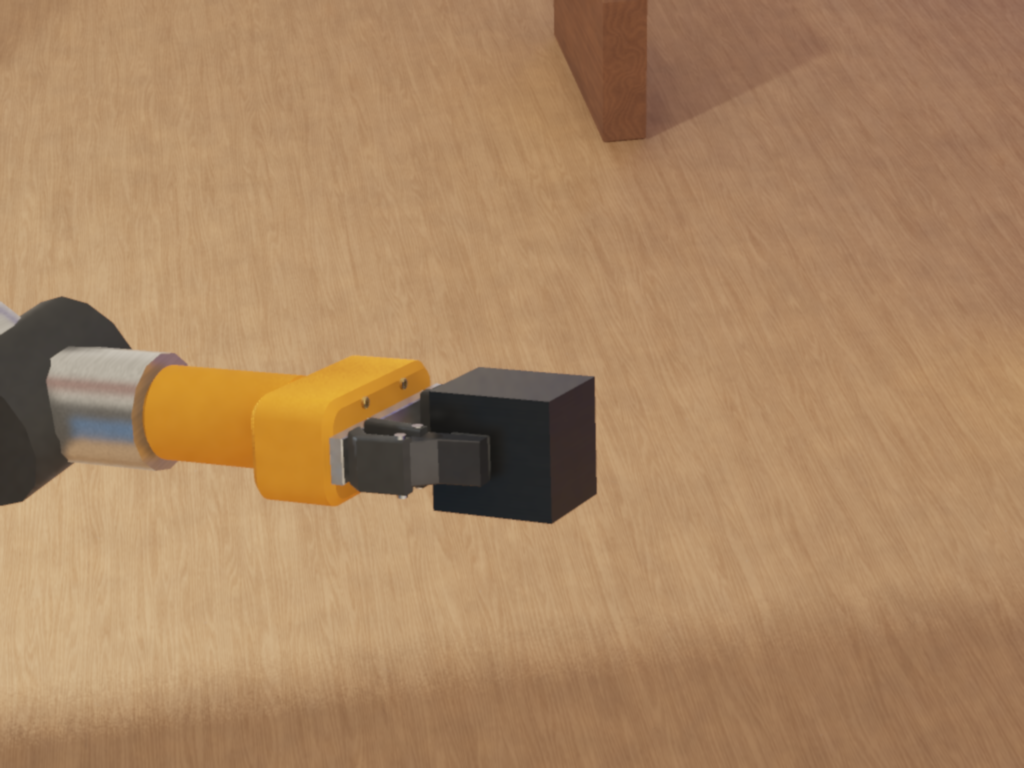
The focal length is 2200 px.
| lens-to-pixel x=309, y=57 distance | 11.9 feet |
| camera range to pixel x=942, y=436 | 8.5 feet |
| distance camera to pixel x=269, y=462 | 2.9 feet |
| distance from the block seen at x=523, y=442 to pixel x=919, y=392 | 6.2 feet |
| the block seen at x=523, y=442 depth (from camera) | 2.8 feet |
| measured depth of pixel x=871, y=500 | 8.2 feet |
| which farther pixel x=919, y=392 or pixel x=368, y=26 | Pixel x=368, y=26 |
